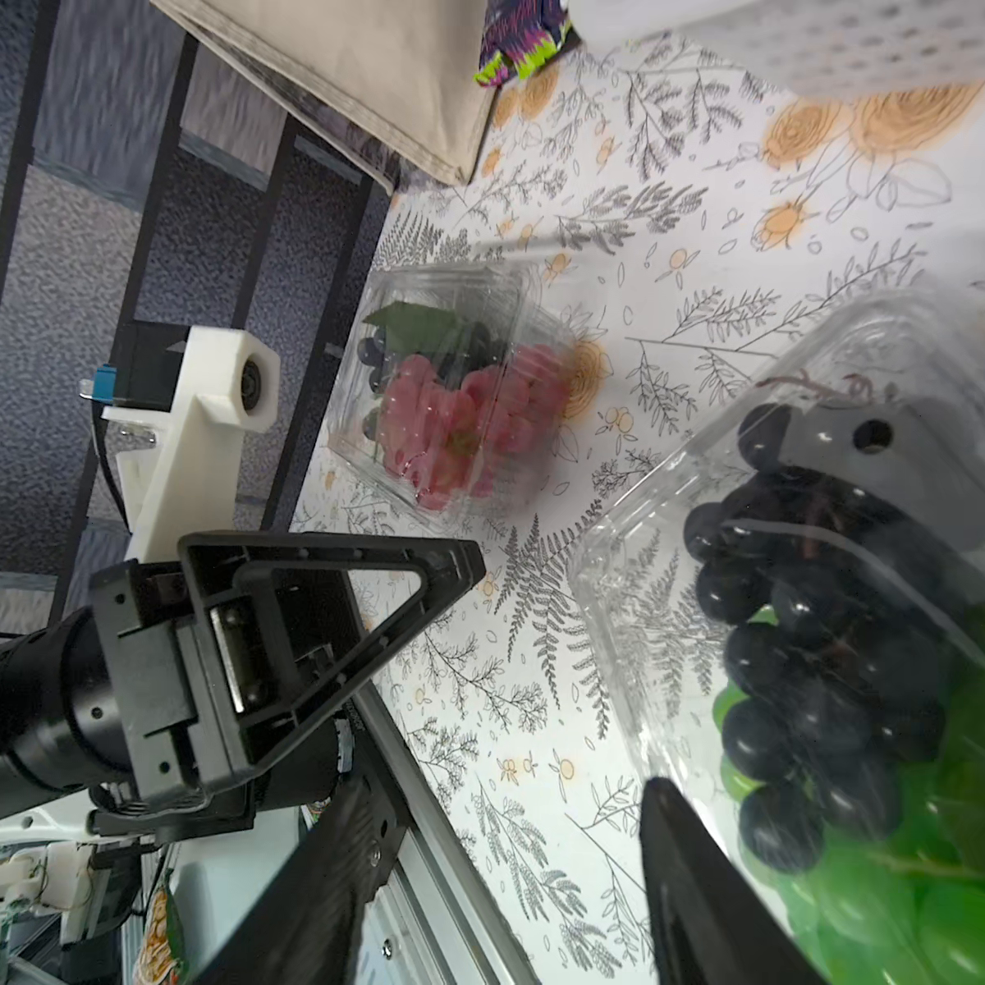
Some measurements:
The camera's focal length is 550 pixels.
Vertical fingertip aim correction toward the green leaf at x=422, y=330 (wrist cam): Up
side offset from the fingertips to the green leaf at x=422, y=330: 2 in left
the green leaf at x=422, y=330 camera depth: 13 in
